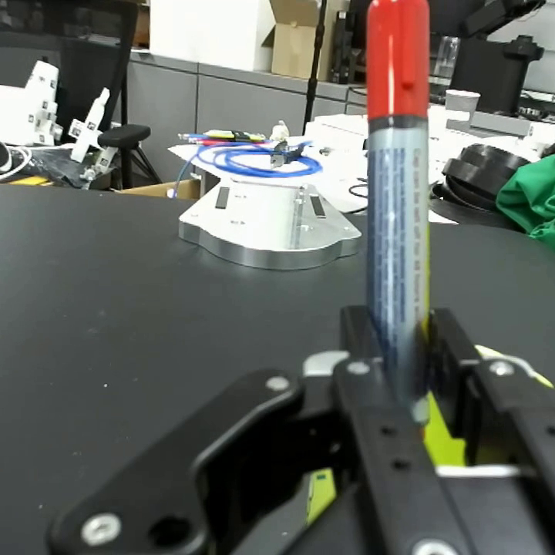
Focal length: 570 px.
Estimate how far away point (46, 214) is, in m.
0.601
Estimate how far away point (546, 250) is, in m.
0.687
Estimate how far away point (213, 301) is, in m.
0.459
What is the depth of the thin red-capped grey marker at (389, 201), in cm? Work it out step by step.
Real size ≈ 1.7 cm
Edge pixels: (368, 201), (428, 201)
Apparent size = 428 - 368 = 60 px
Distance = focal length · real size / apparent size = 570 · 1.7 / 60 = 16.1 cm
